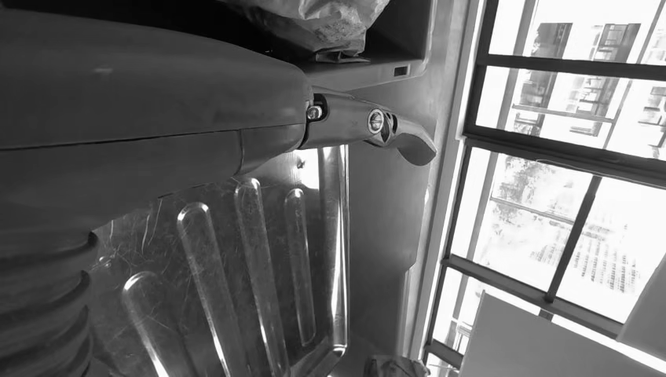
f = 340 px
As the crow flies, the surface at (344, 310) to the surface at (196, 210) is 23 centimeters.
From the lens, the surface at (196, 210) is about 23 centimeters away.
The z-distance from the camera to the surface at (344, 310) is 39 centimeters.
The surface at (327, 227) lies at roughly 35 centimeters from the camera.
